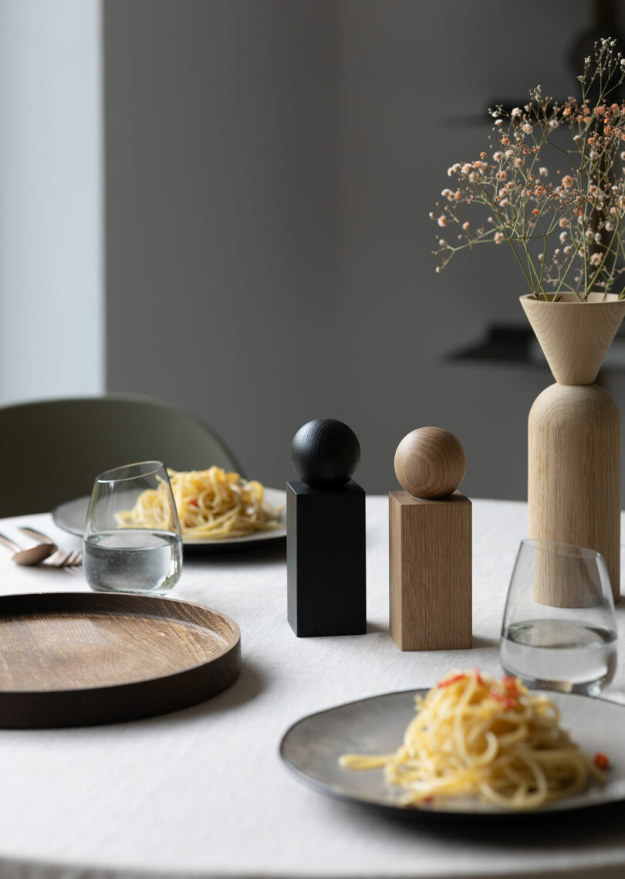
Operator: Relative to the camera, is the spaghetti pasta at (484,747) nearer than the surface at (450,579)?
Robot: yes
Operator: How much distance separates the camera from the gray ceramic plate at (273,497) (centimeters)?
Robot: Somewhere near 183.2 cm.
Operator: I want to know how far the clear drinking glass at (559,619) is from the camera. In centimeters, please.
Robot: The camera is 118.4 cm from the clear drinking glass at (559,619).
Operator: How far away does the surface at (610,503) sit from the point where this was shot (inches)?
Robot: The camera is 56.5 in from the surface at (610,503).
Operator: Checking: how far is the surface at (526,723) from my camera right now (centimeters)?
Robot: It's roughly 107.7 cm from the lens.
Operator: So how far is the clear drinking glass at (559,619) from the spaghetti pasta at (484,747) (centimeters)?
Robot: roughly 14.5 cm
